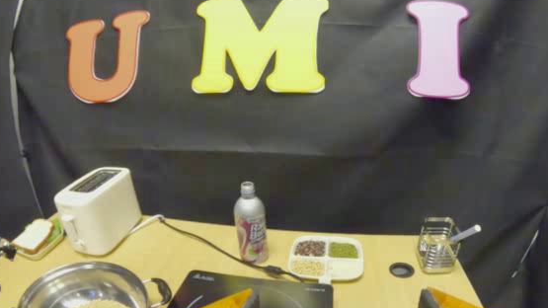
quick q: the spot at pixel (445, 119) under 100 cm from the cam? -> Yes.
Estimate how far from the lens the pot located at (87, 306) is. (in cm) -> Approximately 46 cm.
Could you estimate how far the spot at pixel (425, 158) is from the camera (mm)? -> Approximately 777 mm.
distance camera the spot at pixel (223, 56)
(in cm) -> Approximately 82 cm.
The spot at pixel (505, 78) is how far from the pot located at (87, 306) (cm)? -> Approximately 113 cm.
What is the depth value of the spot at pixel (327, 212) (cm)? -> Approximately 88 cm.
